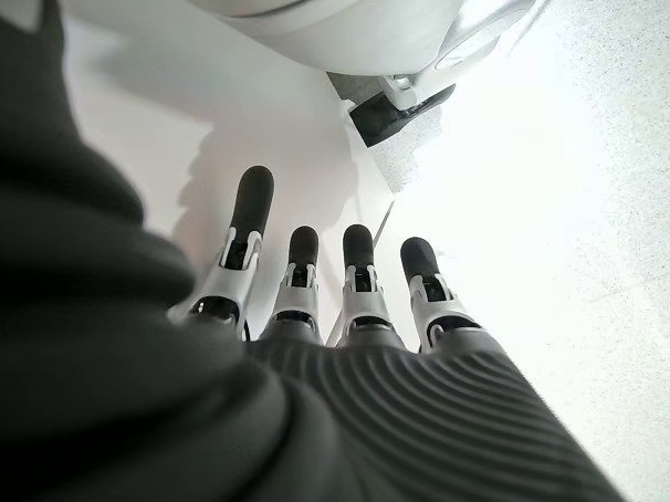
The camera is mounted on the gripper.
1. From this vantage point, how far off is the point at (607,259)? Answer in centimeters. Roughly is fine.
55 cm
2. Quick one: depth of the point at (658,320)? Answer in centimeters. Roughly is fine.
54 cm
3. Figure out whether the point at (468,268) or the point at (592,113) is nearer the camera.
the point at (592,113)
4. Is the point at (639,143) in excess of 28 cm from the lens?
yes
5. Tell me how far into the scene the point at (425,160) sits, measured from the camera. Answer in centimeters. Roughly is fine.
58 cm
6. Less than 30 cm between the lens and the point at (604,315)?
no
